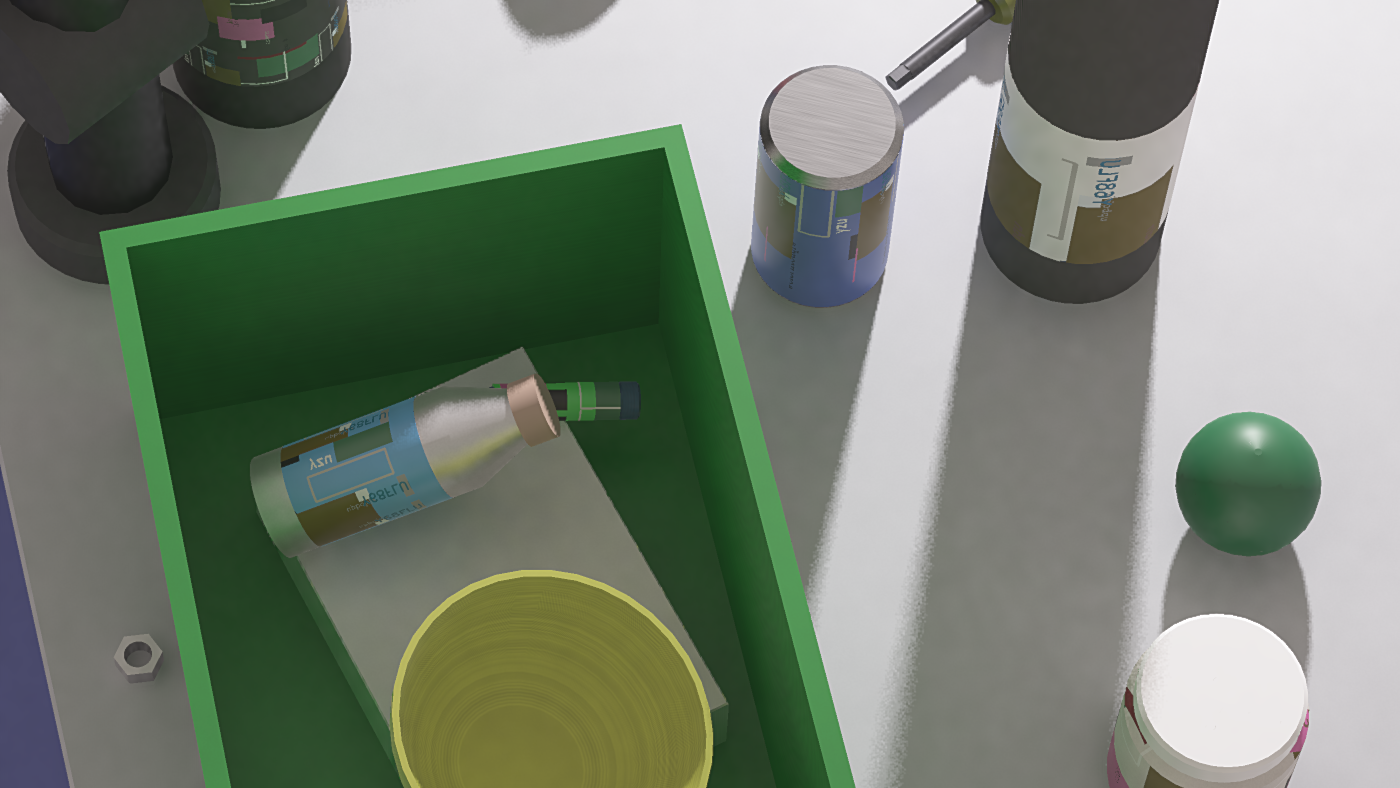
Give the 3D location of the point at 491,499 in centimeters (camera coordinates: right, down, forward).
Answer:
(-9.5, 4.8, 199.8)

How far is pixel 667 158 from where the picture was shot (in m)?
1.94

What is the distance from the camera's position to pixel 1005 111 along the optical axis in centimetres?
200.9

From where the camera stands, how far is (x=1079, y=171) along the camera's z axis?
1.99 meters

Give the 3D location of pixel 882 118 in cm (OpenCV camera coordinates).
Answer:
(8.3, -12.6, 200.8)

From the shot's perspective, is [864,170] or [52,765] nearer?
[864,170]

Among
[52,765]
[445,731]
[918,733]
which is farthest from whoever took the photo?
[52,765]

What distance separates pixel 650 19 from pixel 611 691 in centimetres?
41.7

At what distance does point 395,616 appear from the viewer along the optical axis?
1971 mm

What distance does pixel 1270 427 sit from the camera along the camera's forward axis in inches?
79.03

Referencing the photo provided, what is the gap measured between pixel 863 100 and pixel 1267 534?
0.886 ft

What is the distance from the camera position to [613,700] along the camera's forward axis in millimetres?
1896

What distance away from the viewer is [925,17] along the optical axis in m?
2.18

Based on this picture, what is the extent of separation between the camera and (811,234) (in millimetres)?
2034

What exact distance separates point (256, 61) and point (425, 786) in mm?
406

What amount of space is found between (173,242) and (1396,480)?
586mm

